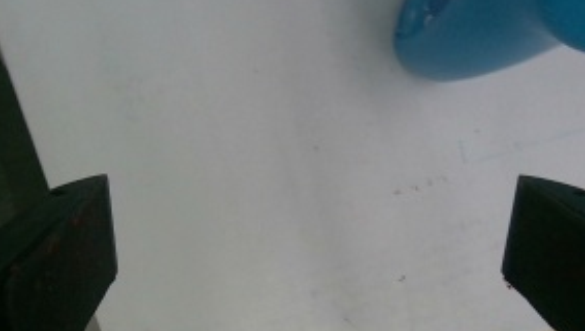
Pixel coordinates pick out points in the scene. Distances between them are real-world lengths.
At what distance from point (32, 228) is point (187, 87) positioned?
203 mm

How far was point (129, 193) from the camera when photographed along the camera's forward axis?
269mm

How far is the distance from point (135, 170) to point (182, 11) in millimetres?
98

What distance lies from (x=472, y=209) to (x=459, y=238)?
20mm

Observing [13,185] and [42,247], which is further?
[13,185]

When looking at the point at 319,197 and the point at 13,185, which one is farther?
the point at 13,185

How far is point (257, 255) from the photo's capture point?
278 millimetres

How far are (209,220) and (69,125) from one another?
0.335ft

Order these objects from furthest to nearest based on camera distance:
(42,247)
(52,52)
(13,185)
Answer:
(13,185) → (52,52) → (42,247)

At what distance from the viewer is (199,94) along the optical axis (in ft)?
0.867

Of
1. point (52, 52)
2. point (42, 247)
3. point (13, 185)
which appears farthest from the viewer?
point (13, 185)

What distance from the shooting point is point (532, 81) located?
0.906 ft

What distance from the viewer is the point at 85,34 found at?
0.256 meters

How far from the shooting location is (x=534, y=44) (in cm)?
16.6

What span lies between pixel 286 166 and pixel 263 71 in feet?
0.191

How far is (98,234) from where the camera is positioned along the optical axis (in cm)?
8.5

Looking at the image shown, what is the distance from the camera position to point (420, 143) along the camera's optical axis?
0.906 ft

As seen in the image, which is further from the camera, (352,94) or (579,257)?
(352,94)

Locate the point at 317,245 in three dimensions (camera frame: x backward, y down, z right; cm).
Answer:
(-27.9, 4.9, 1.5)

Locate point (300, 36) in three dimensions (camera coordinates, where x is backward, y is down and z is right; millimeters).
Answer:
(-264, -75, 4)

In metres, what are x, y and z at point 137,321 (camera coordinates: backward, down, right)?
(-0.278, 0.099, -0.099)

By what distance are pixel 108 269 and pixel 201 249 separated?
0.189 m

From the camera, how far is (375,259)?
0.283m
